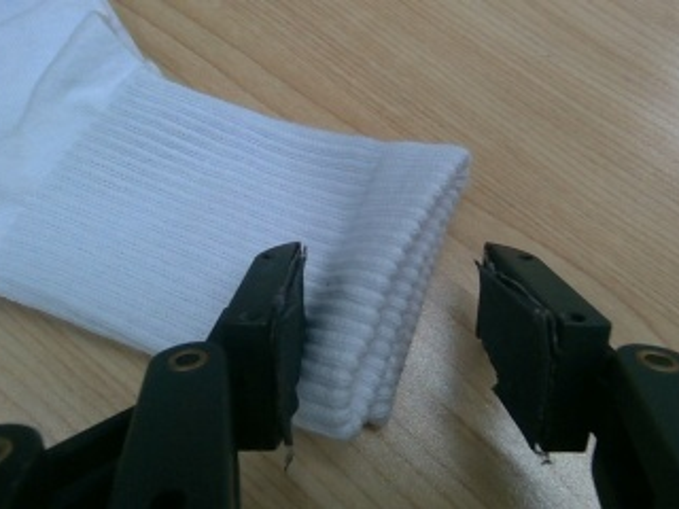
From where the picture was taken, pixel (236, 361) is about 6.9 cm away.
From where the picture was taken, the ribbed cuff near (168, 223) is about 10.6 cm away.
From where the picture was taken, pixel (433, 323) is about 11.5 cm away.
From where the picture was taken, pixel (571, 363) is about 6.7 cm away.
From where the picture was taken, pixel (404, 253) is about 9.3 cm away.
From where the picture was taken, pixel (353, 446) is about 10.5 cm away.
